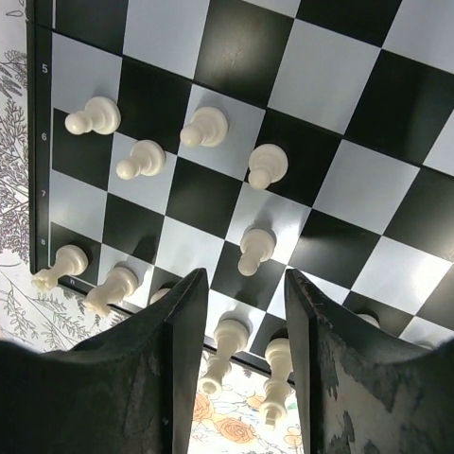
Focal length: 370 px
**Question:** Suppose someone at the camera is told the cream-white rook located at column 232, row 335 is rightward of the white pawn located at column 99, row 117. Were they told the truth?
**Answer:** Yes

**Question:** If the white pawn located at column 99, row 117 is the target, which direction of camera turn would correct the aim, right or left?
**Answer:** Left

